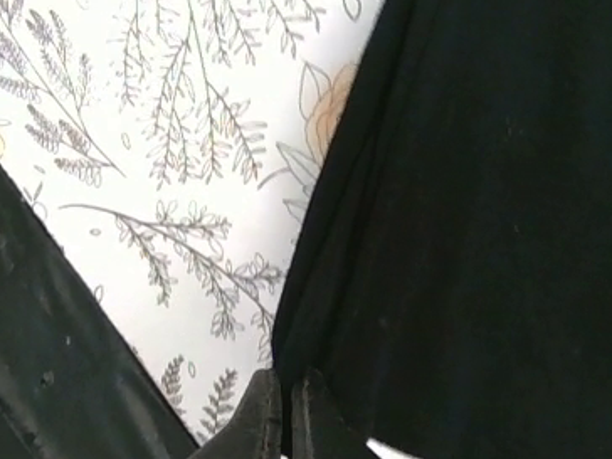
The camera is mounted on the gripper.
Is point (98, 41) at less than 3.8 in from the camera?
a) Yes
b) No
b

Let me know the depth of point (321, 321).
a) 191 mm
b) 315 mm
a

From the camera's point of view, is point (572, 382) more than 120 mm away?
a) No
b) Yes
b

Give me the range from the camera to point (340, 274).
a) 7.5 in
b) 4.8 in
a

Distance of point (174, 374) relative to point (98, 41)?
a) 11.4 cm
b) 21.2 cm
a

